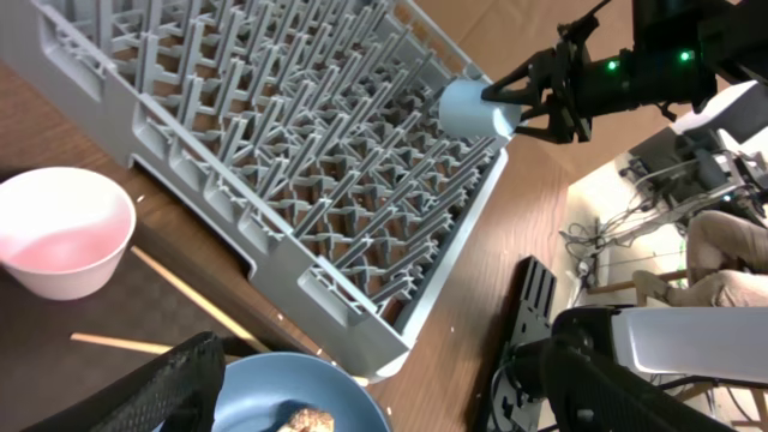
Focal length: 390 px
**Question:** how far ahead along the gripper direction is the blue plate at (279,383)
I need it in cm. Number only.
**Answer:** 15.8

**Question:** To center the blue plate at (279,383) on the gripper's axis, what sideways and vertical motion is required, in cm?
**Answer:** left by 9.0, down by 19.5

